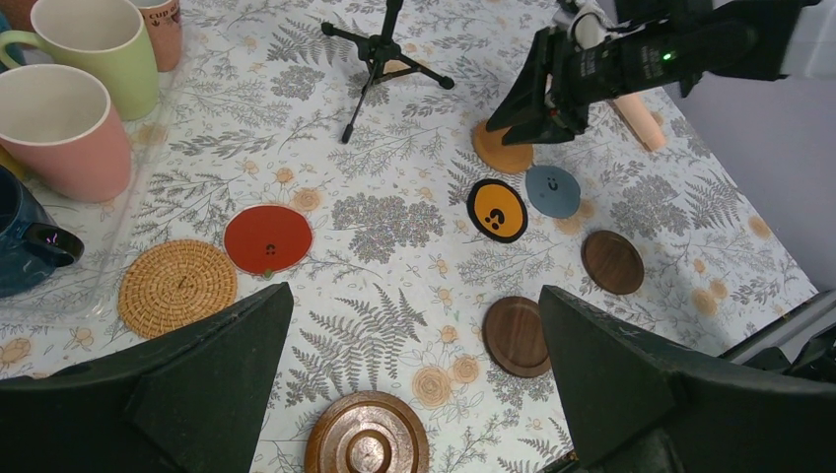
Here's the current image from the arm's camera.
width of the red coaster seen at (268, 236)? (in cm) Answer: 8.6 cm
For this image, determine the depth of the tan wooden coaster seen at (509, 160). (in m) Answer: 0.575 m
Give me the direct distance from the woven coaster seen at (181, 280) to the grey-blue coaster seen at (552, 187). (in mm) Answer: 459 mm
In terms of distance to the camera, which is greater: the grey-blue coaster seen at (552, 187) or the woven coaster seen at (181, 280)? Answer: the grey-blue coaster
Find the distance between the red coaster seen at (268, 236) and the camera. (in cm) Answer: 43.6 cm
